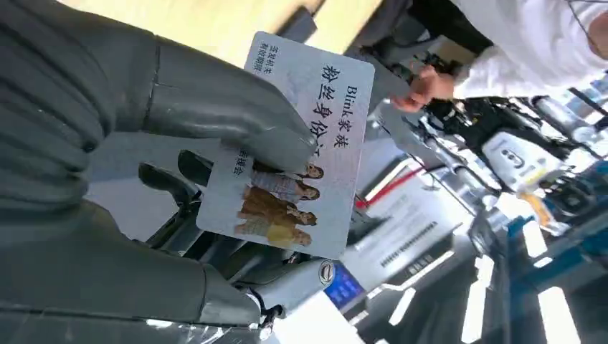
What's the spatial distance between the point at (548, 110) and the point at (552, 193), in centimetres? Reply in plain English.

The estimated distance from the point at (552, 193) to the point at (548, 110) is 46.9 centimetres.

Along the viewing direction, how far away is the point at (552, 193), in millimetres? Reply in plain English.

The camera sees the point at (552, 193) at a depth of 1728 millimetres.

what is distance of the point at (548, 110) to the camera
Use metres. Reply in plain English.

Measured from the camera, the point at (548, 110) is 1.728 metres away.

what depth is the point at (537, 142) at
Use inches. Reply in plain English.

The camera is separated from the point at (537, 142) by 65.5 inches.

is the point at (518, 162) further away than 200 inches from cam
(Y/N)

N

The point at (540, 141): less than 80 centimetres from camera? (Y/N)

N

